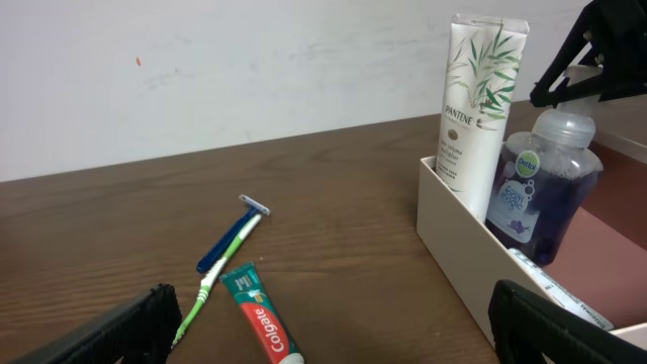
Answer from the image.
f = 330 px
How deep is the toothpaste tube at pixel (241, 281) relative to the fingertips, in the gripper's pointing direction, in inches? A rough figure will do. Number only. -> 7
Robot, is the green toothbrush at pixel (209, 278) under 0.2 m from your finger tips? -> no
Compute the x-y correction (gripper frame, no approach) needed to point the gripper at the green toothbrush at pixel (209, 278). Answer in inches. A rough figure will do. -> left by 4 / down by 6
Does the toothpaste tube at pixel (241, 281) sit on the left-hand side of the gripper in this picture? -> yes
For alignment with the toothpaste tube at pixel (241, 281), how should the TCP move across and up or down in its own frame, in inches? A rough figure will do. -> left by 3 / down by 6
